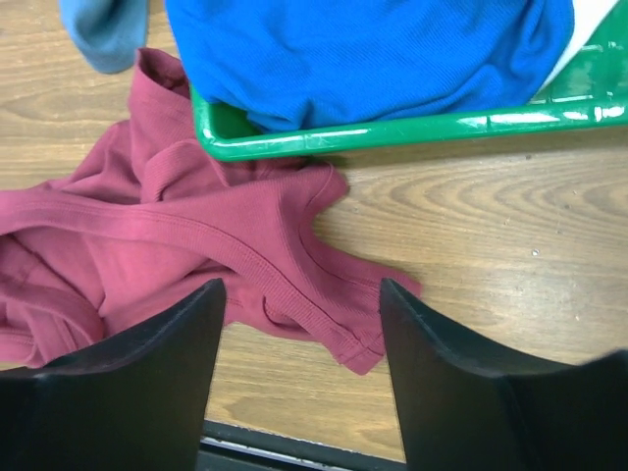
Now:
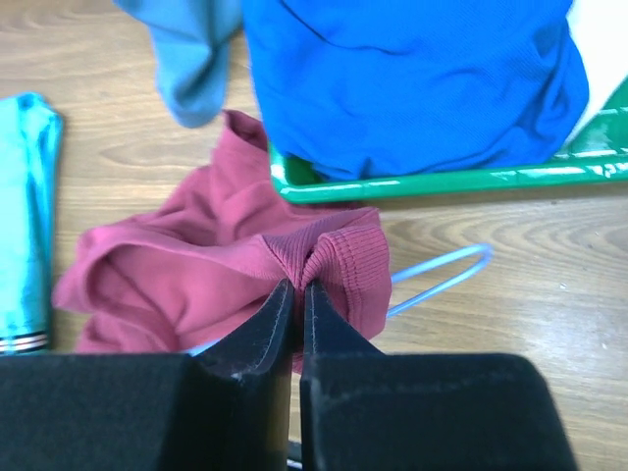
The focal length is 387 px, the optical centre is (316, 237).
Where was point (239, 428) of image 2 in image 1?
on the gripper
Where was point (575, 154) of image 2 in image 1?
[554, 99]
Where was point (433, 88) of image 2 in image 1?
[389, 14]
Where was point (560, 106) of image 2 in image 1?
[540, 38]
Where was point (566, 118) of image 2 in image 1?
[547, 53]
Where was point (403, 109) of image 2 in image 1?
[353, 41]
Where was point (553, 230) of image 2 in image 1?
[527, 188]
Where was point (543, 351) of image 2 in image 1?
[511, 324]
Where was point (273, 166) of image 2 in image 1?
[196, 115]
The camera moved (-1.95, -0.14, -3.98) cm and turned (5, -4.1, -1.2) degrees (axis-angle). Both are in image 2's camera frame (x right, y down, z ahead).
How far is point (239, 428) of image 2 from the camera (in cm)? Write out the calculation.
Same point in image 1: it moves with the camera, so can't triangulate
Depth: about 5.7 cm
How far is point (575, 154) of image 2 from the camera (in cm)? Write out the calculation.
Same point in image 1: (554, 99)
Lens distortion: small
Corrected for the turn = (554, 99) rotated by (-5, 4.1, 1.2) degrees = (589, 136)
Shift in y = 136 - 154 = -18 px
Pixels from centre = 136 - 237 = -101 px
Depth = (focal length * move down - pixels from centre * move ahead) / shift = (387 * (-0.14) - (-101) * (-3.98)) / (-18) = (-54.18 - 401.98) / (-18) = -456.16 / (-18) = 25.3 cm
